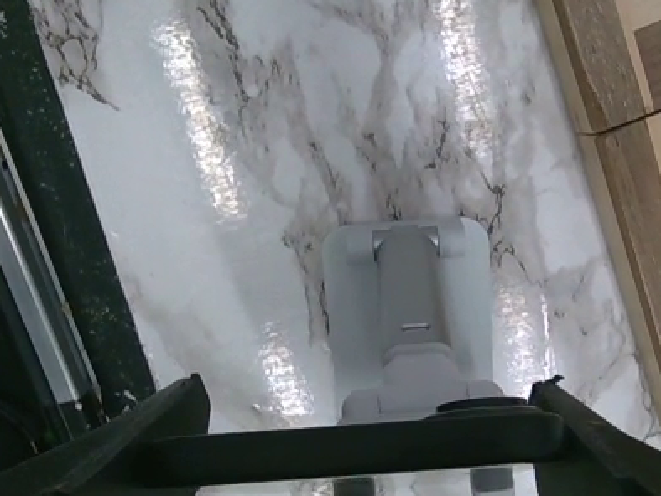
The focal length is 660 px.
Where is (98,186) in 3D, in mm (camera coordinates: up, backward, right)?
(23, -270, -90)

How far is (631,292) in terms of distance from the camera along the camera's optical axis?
249 mm

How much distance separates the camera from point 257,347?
0.919 ft

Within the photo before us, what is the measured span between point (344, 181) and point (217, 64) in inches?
2.52

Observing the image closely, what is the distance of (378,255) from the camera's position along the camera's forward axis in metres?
0.244

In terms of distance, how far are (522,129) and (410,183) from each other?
4.8cm

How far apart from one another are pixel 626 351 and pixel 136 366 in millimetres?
212

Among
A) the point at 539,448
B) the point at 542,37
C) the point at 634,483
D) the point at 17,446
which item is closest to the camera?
the point at 634,483

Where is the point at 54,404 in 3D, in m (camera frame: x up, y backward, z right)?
(-0.068, -0.291, -0.119)

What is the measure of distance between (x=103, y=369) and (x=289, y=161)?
0.400 ft

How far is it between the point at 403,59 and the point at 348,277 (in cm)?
8.5

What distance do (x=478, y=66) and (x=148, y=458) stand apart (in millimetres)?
195

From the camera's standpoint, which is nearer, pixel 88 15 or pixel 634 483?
pixel 634 483

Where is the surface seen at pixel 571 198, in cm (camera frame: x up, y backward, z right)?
(2.0, -25.8, 9.6)

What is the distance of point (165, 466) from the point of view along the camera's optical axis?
0.370ft

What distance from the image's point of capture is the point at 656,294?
0.783 feet

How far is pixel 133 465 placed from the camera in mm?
107

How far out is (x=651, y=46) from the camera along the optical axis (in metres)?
0.221

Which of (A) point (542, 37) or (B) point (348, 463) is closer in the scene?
(B) point (348, 463)

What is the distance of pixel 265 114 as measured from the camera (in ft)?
0.857

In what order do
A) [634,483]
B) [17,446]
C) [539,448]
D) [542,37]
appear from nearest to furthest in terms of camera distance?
[634,483] < [539,448] < [542,37] < [17,446]

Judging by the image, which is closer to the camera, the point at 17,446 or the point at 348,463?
the point at 348,463

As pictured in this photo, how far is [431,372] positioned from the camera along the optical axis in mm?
171
